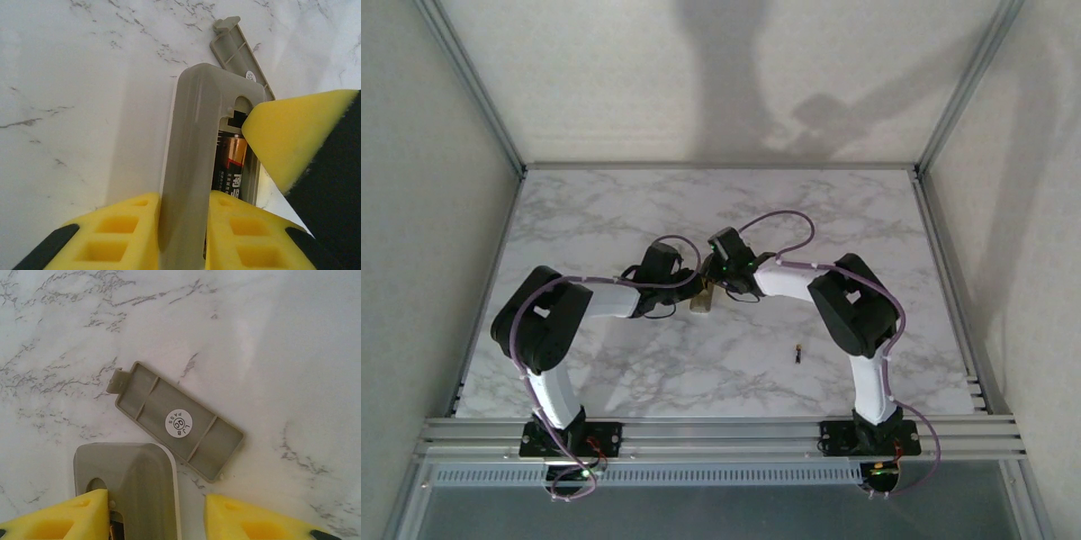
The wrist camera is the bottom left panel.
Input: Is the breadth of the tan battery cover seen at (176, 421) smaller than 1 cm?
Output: no
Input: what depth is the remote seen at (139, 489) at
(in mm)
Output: 88
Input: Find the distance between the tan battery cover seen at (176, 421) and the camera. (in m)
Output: 0.100
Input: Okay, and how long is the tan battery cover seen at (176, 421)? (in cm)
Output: 5.7
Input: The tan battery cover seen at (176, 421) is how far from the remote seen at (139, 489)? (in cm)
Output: 3.0
